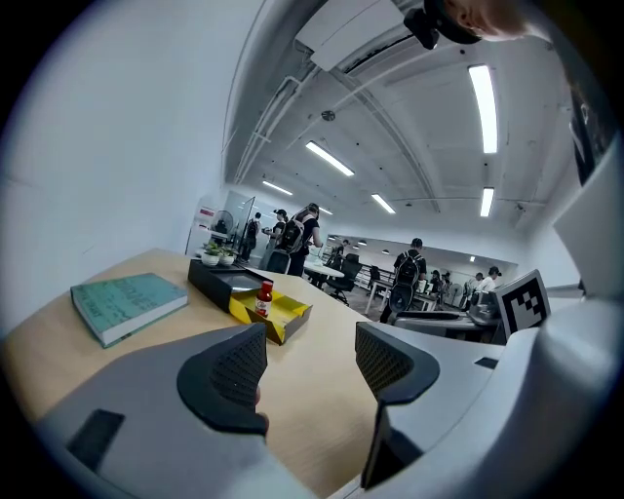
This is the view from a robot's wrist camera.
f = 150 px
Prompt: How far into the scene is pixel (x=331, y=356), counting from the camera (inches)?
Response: 12.4 in

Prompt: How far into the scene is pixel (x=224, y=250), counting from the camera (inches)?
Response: 21.1 in

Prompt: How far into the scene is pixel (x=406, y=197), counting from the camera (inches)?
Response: 171.7 in

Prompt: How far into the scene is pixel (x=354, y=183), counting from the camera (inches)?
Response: 187.3 in

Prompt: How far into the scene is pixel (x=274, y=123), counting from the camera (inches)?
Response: 77.8 in

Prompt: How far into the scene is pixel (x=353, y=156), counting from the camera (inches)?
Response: 135.8 in

